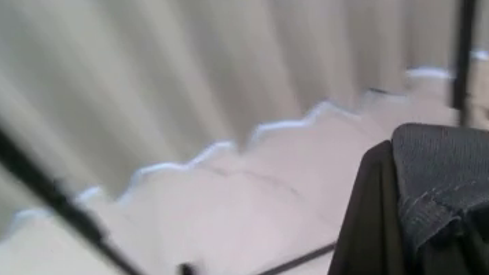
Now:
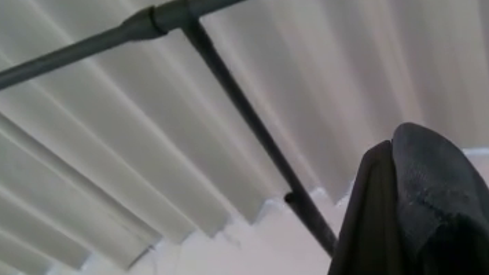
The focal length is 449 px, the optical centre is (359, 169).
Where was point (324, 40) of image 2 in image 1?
out of view
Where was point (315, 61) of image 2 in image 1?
[55, 10]
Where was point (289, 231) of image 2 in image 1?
[54, 245]
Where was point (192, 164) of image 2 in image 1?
out of view
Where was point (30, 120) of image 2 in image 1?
out of view
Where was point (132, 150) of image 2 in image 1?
out of view
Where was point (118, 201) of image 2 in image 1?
out of view
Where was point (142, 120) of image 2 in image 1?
out of view
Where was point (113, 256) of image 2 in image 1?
out of view
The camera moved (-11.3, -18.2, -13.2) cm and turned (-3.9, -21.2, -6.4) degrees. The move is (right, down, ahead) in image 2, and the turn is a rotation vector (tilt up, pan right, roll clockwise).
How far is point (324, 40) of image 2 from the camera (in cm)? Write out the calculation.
Match in image 1: out of view, so can't triangulate
Estimated depth ≈ 124.0 cm
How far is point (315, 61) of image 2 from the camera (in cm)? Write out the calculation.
Match in image 1: (55, 10)
Lens distortion: small
Corrected for the turn = (55, 10) rotated by (3.9, 21.2, 6.4) degrees = (269, -20)
Shift in y = -20 - 61 = -81 px
Pixels from centre = -20 - 169 = -189 px
Depth = (focal length · move down - pixels from centre · move ahead) / shift = (449 · (-18.2) - (-189) · (-13.2)) / (-81) = (-8171.8 - 2494.8) / (-81) = -10666.6 / (-81) = 131.7 cm
